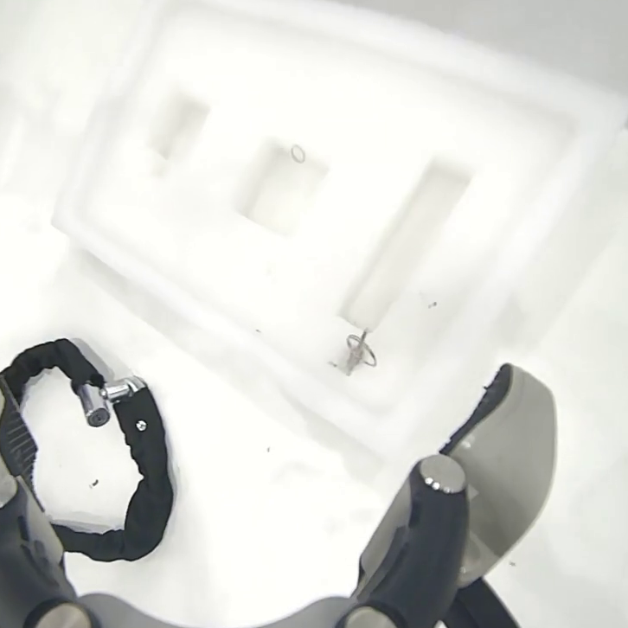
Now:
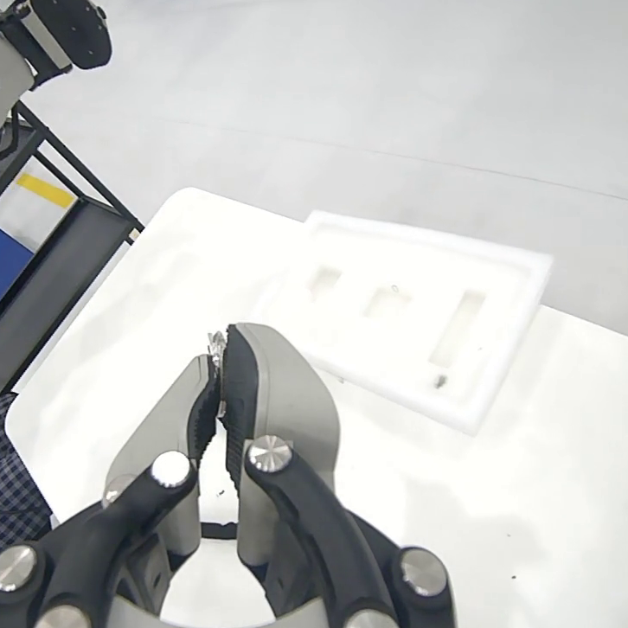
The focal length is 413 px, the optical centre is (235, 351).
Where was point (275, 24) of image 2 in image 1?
out of view
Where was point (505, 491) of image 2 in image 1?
hidden
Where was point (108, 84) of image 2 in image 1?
out of view
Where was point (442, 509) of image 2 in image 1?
hidden
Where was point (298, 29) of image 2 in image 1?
out of view
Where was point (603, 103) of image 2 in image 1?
out of view
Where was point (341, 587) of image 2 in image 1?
on the gripper
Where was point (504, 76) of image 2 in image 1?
out of view
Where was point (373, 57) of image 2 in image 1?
out of view
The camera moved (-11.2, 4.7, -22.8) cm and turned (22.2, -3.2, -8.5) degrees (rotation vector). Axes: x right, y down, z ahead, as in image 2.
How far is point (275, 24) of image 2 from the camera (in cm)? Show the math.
Same point in image 1: out of view, so can't triangulate
Depth by eye ≈ 217.3 cm
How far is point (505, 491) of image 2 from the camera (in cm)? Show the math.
Same point in image 1: hidden, so can't triangulate
Depth by eye ≈ 39.2 cm
